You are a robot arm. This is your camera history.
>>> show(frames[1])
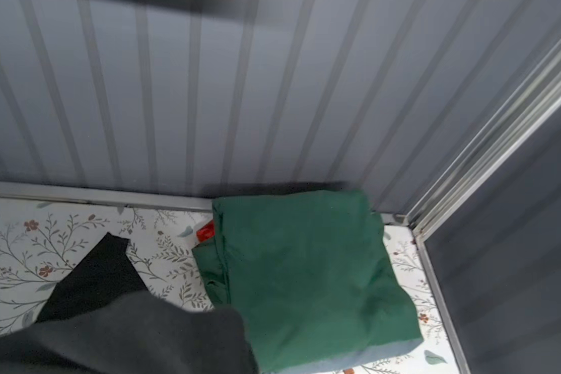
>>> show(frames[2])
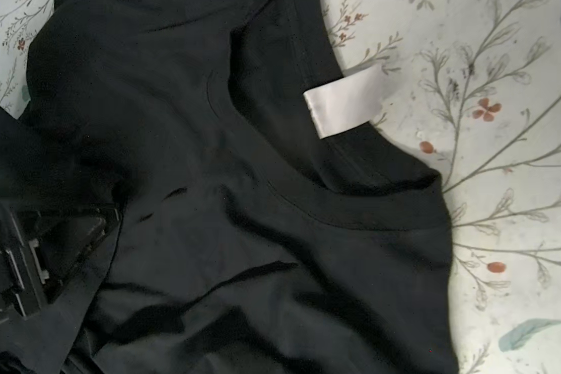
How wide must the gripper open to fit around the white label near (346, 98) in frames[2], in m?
0.029 m.
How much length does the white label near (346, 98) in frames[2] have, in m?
0.052 m.
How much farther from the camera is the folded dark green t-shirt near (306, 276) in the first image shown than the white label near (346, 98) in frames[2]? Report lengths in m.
0.199 m.
